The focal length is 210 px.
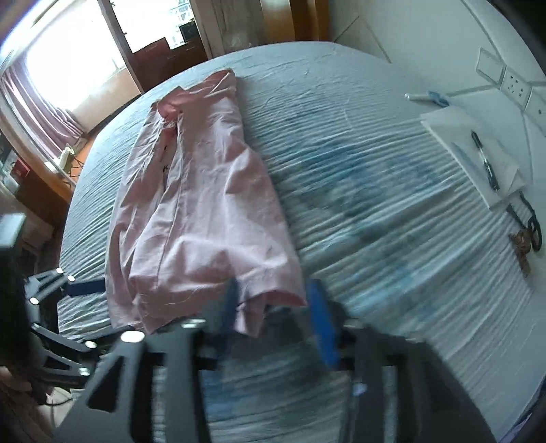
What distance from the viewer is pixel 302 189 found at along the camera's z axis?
19.3 cm

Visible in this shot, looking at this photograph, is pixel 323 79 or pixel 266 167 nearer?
pixel 266 167

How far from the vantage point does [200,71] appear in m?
0.47

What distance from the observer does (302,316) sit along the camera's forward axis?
142 mm

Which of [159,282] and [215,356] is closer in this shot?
[215,356]

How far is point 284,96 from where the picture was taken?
287 mm

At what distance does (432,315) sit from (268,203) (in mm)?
167

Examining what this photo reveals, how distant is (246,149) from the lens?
20.7cm

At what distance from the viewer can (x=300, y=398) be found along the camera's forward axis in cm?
11.3

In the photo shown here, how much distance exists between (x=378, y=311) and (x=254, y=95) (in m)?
0.35

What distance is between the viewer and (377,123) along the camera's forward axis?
0.751 ft

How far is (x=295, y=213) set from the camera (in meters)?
0.18

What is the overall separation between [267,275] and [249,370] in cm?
7.4

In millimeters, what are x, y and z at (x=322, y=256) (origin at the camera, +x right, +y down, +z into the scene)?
(37, 20, 160)

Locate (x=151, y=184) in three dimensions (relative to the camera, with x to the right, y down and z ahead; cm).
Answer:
(-15.0, -5.7, 22.4)

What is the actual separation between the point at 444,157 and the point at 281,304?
0.848 feet

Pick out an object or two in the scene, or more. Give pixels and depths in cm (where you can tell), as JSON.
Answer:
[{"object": "shirt", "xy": [201, 211], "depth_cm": 18.7}, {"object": "white notepad", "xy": [458, 135]}]

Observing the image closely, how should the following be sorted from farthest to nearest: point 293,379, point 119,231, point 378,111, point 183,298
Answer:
point 378,111
point 119,231
point 183,298
point 293,379
